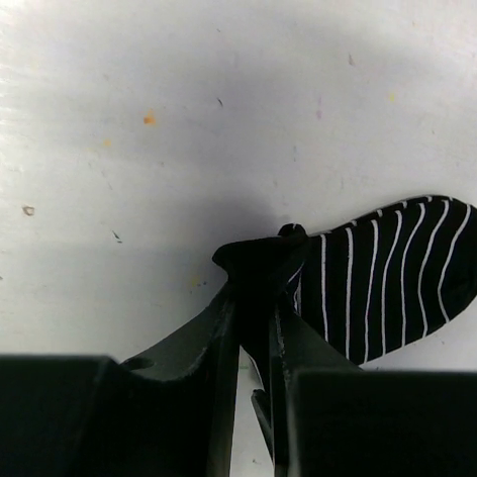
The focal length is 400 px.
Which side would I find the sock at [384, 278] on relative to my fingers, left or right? right
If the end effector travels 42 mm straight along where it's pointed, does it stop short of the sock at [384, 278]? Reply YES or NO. NO
